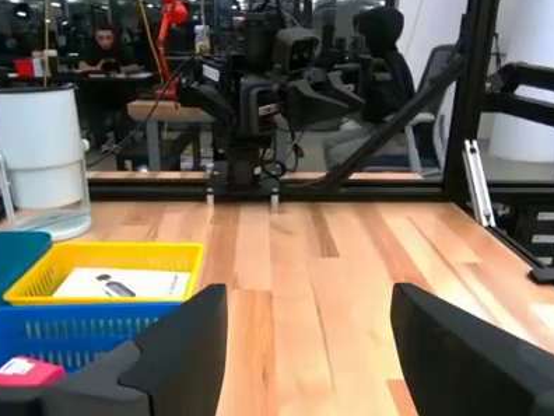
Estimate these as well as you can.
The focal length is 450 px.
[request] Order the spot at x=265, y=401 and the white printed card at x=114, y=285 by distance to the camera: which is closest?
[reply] spot at x=265, y=401
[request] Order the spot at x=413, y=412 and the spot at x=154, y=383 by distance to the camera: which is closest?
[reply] spot at x=154, y=383
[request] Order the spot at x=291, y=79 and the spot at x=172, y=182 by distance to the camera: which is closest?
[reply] spot at x=291, y=79
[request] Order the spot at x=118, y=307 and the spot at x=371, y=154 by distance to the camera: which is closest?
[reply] spot at x=118, y=307
